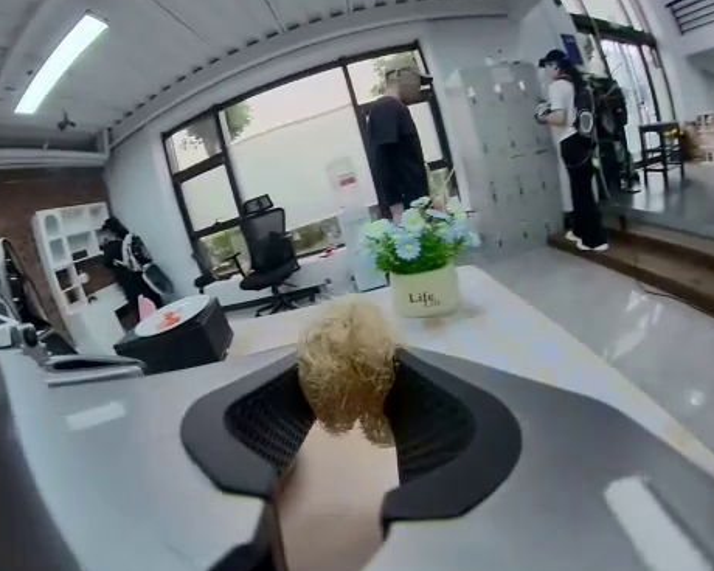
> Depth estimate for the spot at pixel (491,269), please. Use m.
I'd say 2.010 meters.
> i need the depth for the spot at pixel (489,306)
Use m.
Depth: 0.346 meters.
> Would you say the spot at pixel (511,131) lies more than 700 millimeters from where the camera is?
yes
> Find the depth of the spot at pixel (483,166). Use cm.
171.1 centimeters from the camera.
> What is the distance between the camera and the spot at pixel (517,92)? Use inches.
Estimated at 54.5 inches.
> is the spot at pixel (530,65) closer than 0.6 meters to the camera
no
